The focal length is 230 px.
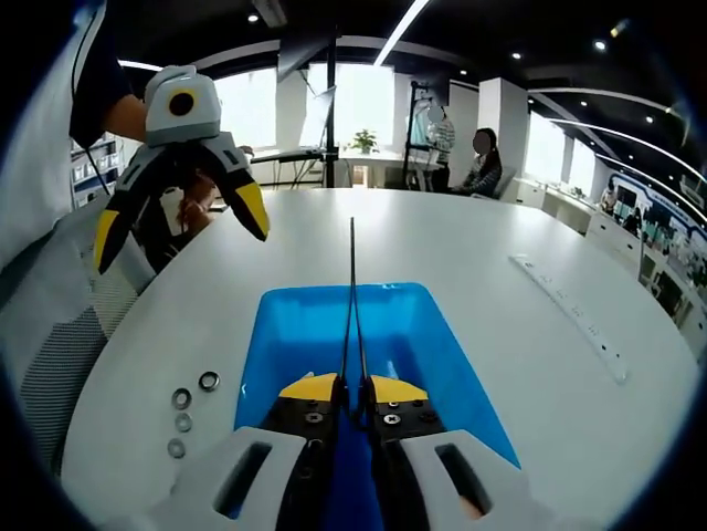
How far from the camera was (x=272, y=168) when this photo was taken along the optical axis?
385.4cm

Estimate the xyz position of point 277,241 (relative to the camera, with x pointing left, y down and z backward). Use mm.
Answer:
(122, -46, -353)

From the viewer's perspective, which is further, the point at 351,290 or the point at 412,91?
the point at 412,91

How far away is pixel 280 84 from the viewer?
3.04 m

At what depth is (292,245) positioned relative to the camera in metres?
0.34

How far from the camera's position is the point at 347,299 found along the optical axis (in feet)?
0.56

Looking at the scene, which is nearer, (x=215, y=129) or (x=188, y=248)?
(x=215, y=129)

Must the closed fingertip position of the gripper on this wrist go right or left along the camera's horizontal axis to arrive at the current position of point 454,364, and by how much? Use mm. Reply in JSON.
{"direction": "right", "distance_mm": 55}

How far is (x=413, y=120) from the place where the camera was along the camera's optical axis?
1.58 meters

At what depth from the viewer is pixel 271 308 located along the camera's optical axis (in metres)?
0.15

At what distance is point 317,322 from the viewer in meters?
0.17

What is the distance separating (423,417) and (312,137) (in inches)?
36.79

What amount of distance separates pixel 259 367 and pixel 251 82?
483.6 centimetres

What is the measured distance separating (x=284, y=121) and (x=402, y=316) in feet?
14.47

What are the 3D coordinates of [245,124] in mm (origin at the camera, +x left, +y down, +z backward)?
(1983, -2663, -3296)

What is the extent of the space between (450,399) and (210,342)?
0.644 ft

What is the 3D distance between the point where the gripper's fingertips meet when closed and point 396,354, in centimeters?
5.9

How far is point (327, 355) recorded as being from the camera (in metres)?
0.17

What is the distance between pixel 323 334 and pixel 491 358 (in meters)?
0.15

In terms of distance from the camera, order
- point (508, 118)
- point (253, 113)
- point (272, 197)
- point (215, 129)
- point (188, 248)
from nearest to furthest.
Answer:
point (215, 129)
point (188, 248)
point (272, 197)
point (508, 118)
point (253, 113)

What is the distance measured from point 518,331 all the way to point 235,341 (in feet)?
0.91

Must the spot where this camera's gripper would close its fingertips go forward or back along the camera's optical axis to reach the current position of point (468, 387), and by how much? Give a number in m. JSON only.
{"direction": "back", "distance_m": 0.022}

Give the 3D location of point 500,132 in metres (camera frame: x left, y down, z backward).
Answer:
(-2.433, -2.313, -2.814)

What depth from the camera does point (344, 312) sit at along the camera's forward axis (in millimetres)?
173

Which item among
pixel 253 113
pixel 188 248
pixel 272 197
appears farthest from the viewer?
pixel 253 113

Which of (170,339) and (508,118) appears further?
(508,118)

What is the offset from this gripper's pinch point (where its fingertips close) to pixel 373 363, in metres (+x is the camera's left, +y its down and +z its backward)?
(-0.011, 0.009, -0.044)
